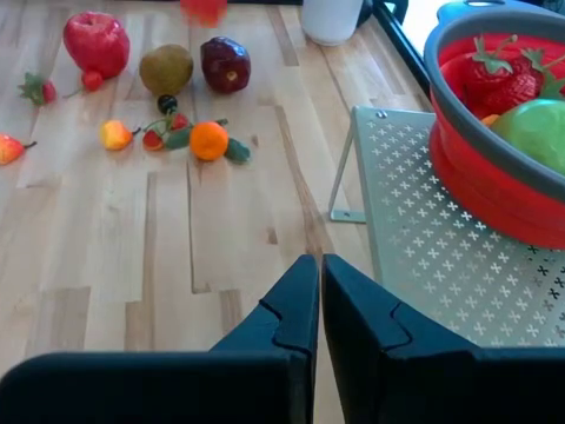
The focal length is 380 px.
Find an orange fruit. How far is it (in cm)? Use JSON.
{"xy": [207, 139], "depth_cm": 42.5}
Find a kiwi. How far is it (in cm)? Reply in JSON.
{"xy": [166, 66], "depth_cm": 47.7}
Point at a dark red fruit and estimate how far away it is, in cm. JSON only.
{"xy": [226, 63], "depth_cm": 48.6}
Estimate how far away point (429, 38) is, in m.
0.242
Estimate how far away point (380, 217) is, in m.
0.251
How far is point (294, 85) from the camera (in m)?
0.557
